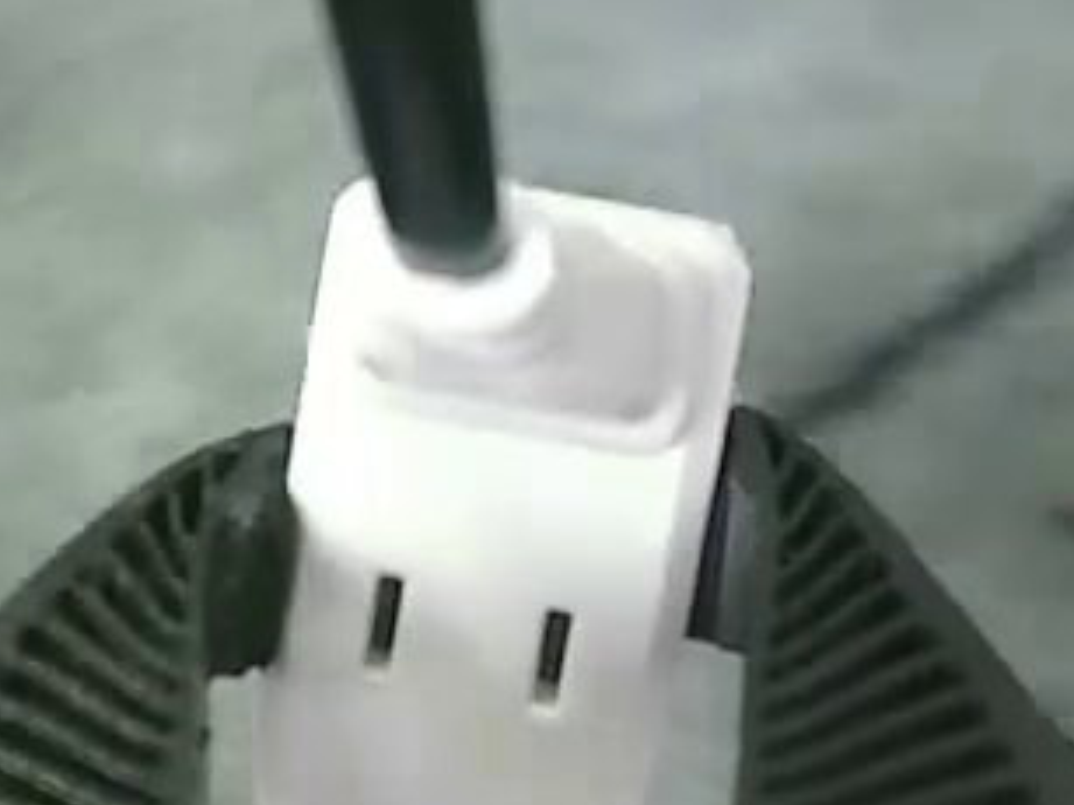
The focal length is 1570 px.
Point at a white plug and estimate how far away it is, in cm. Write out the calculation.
Location: (512, 432)
Endpoints: (301, 535), (691, 600)
Span in the image = sqrt((691 - 301)^2 + (600 - 535)^2) = 395 px
Actual span: about 3.0 cm
Distance = focal length * actual span / span in the image = 1570 * 3.0 / 395 = 11.9 cm
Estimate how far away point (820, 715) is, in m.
0.096
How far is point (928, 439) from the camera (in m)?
0.224
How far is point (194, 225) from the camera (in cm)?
22.6
